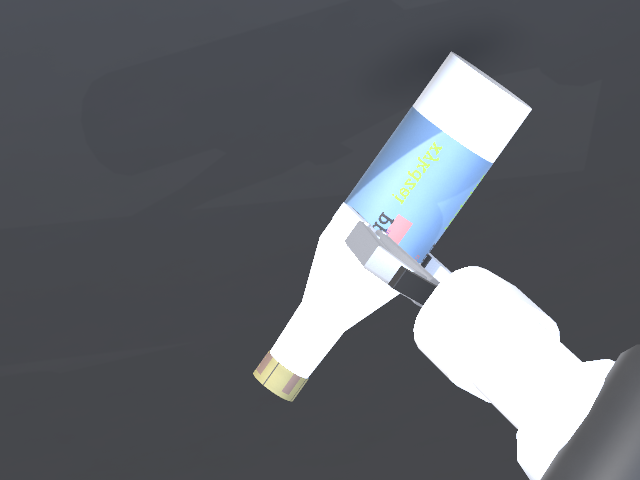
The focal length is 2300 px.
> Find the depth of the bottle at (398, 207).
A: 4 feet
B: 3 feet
A
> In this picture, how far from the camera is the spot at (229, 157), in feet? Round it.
5 feet
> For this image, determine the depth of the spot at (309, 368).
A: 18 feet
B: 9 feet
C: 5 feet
C
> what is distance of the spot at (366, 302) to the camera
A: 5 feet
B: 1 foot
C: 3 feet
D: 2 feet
A
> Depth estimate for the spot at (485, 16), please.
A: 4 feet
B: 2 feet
A
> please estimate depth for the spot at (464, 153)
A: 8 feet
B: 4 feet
B
